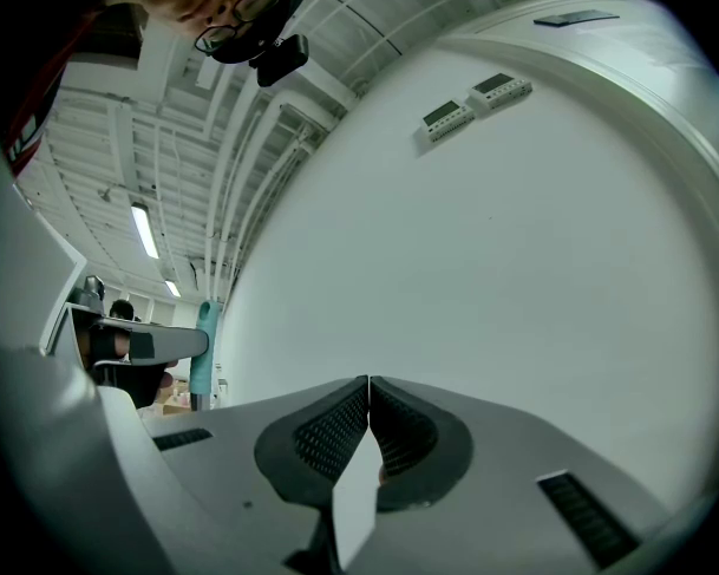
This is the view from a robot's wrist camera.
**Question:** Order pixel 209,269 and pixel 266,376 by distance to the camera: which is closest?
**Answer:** pixel 266,376

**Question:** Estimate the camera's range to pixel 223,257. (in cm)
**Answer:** 211.6

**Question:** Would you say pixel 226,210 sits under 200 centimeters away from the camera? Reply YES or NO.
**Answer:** YES.

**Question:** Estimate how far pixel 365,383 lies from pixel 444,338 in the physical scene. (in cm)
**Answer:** 11.2

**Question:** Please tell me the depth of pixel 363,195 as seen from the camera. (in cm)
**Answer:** 35.8

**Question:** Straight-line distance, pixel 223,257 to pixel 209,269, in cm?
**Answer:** 43.5

